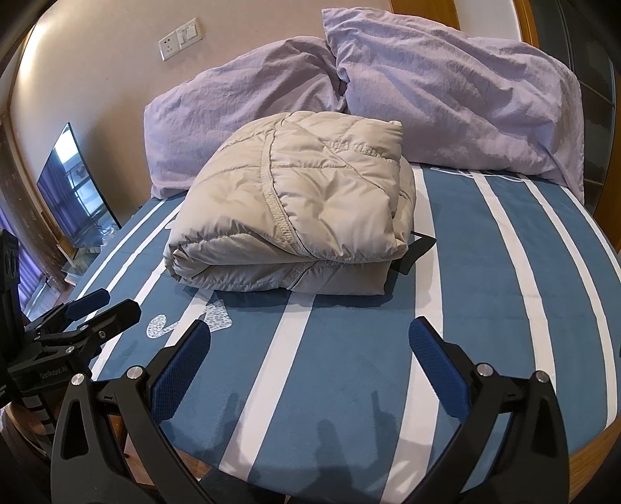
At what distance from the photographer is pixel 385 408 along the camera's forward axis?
0.150m

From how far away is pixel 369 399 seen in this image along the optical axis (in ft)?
0.521

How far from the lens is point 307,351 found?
205 millimetres

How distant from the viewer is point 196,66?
49.6cm

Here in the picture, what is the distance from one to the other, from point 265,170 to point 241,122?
1.012 ft

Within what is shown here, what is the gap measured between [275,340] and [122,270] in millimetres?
391

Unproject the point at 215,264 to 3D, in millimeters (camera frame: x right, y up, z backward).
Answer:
(-104, -16, -249)

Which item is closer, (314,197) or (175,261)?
(314,197)

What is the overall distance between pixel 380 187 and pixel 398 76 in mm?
316

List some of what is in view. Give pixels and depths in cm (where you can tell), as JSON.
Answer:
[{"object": "dark screen", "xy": [74, 186]}, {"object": "beige quilted puffer jacket", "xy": [295, 209], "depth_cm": 20.0}]

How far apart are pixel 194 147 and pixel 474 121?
62.0 cm

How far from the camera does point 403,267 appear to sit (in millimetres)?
253

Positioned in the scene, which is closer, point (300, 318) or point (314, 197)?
point (314, 197)

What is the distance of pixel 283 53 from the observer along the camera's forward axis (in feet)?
1.262

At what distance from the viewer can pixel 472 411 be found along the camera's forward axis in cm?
4.5

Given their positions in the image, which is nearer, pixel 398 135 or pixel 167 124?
pixel 398 135

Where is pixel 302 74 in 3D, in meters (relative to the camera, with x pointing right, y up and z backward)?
(-0.016, 0.382, -0.416)

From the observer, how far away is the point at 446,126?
1.116ft
